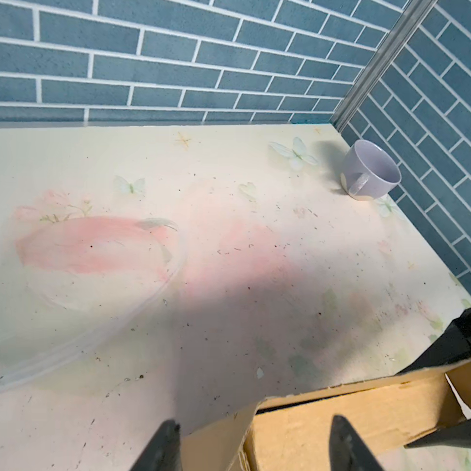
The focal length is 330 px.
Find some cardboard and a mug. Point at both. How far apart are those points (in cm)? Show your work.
Cardboard: at (256, 452), depth ~ 19.0 cm
Mug: at (372, 176), depth ~ 62.9 cm
Offset in the image plane ~ 32.7 cm
Depth offset = 62.9 - 19.0 = 43.9 cm
Straight-line distance = sqrt(offset in the image plane**2 + depth offset**2) = sqrt(32.7**2 + 43.9**2) = 54.7 cm
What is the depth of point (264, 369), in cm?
39.5
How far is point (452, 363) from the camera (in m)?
0.257
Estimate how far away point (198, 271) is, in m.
0.432
